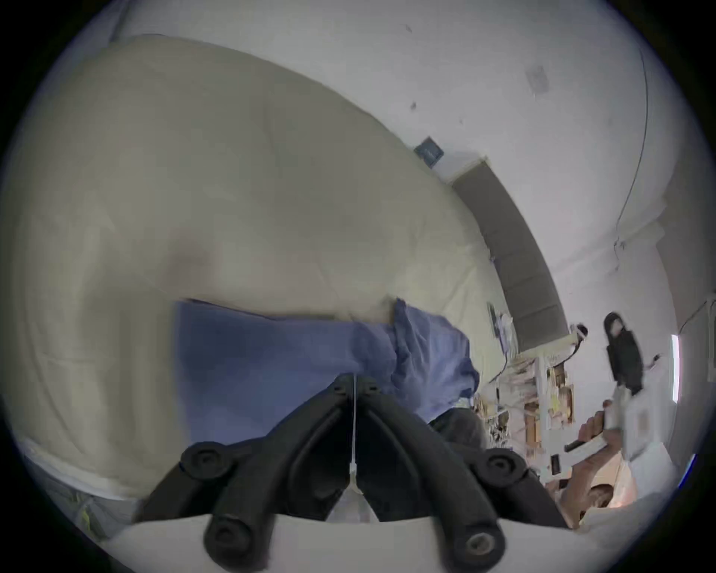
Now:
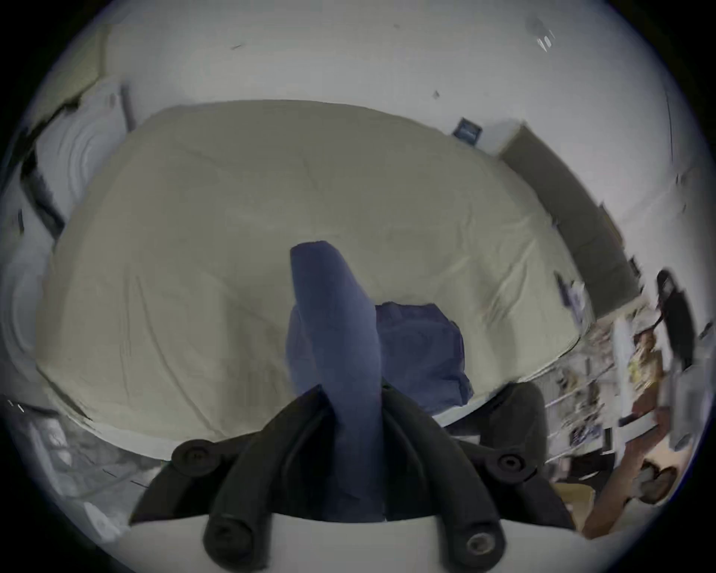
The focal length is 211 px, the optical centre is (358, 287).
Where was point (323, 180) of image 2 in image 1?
[286, 143]
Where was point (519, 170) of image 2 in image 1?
[467, 202]
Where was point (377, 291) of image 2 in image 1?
[326, 289]
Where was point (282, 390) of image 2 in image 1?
[191, 419]
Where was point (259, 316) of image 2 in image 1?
[163, 294]
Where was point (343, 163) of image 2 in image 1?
[312, 135]
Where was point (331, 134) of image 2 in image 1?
[306, 106]
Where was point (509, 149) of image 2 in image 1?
[462, 180]
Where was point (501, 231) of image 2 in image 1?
[449, 252]
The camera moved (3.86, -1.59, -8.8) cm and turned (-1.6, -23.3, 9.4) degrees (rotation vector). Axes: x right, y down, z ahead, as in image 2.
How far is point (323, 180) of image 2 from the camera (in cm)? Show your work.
In image 1: (286, 143)
Lens distortion: too large to triangulate
Estimated depth: about 41.5 cm
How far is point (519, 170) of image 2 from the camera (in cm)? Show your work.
In image 1: (467, 202)
Lens distortion: too large to triangulate
Estimated depth: about 85.1 cm
